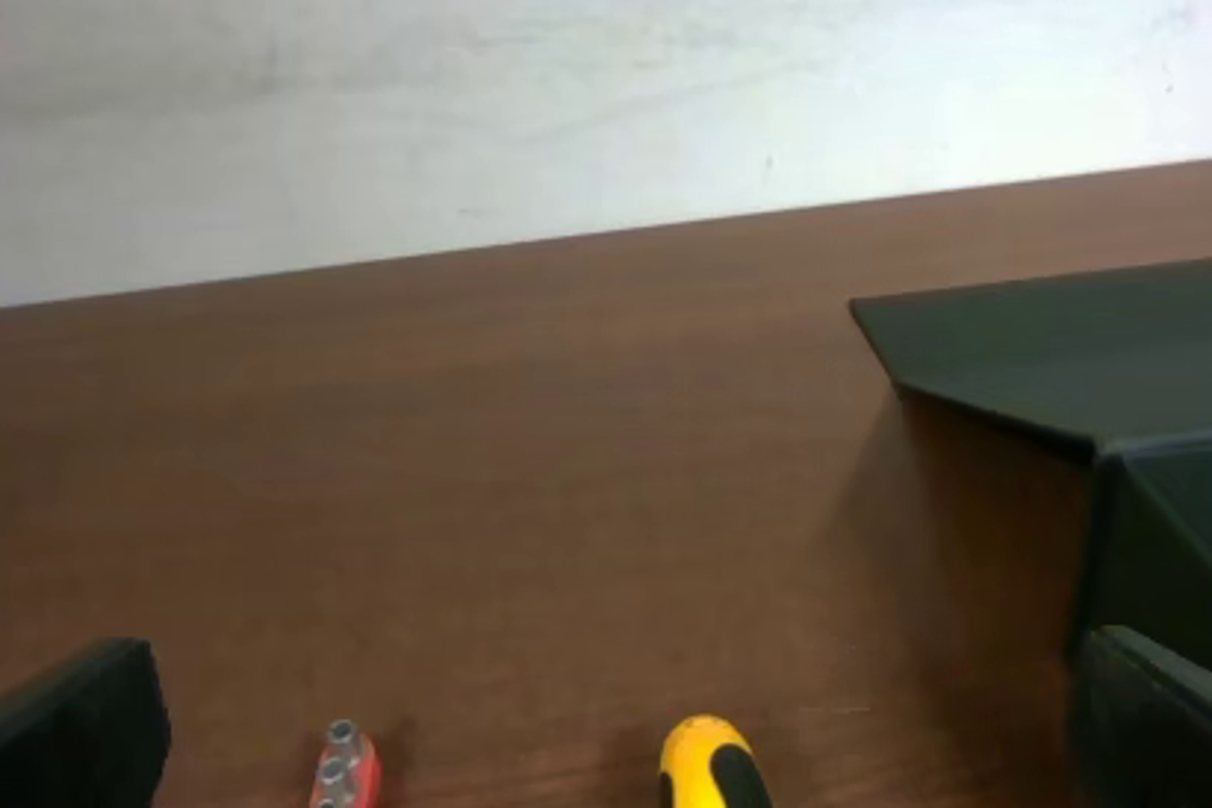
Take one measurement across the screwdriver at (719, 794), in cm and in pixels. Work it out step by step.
True size ≈ 2.7 cm
Opposite edges: (662, 794), (768, 794)
Size in pixels = 768 - 662 = 106 px
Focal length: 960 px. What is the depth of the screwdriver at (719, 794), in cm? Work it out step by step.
Distance = focal length × true size / size in pixels = 960 × 2.7 / 106 = 24.5 cm
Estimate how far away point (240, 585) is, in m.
0.372
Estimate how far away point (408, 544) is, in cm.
38.4
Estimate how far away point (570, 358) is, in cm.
50.4
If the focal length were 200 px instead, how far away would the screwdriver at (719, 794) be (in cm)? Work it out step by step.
Distance = focal length × true size / size in pixels = 200 × 2.7 / 106 = 5.1 cm
